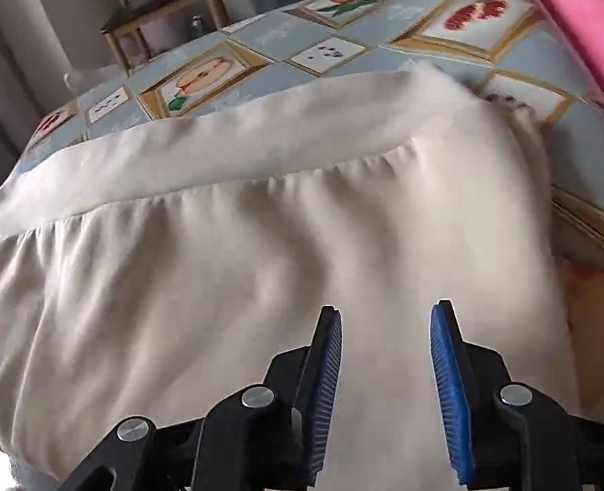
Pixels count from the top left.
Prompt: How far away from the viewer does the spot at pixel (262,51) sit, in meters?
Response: 0.430

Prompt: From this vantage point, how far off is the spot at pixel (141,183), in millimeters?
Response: 258

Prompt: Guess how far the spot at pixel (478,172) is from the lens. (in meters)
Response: 0.176

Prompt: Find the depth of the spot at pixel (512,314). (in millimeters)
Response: 138

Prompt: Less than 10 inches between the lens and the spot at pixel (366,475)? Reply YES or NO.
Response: YES

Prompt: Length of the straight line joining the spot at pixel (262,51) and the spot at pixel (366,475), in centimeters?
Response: 42.5

